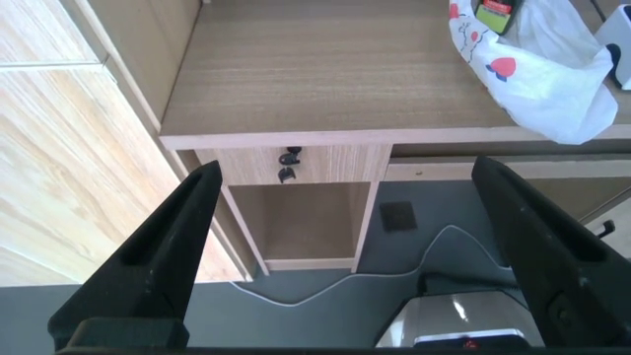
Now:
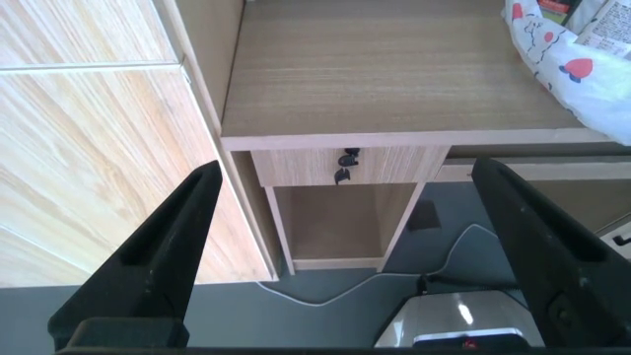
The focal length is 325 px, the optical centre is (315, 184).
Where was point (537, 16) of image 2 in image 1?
[469, 16]
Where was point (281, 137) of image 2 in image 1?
[218, 136]
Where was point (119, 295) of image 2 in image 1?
on the gripper
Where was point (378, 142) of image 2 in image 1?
[315, 141]
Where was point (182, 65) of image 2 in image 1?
[105, 65]
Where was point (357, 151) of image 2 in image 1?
[299, 150]
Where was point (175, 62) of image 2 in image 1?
[97, 62]
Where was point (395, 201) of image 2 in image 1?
[361, 201]
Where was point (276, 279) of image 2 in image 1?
[250, 279]
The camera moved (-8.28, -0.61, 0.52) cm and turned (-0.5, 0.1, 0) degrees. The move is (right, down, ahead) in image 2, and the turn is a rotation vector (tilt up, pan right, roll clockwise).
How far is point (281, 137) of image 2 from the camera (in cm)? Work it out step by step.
In image 1: (218, 136)
Lens distortion: small
With the camera's turn undone = (218, 136) rotated by (0.5, -0.1, 0) degrees = (217, 133)
Parallax in x = 217 - 281 = -64 px
Pixels from centre = 217 - 315 = -98 px
Depth = (focal length × move right - pixels from centre × move ahead) / parallax = (325 × (-8.28) - (-98) × 0.52) / (-64) = (-2691 - (-50.96)) / (-64) = -2640.04 / (-64) = 41.3 cm
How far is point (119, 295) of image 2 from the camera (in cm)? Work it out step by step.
In image 1: it moves with the camera, so can't triangulate
Depth ≈ 7.4 cm
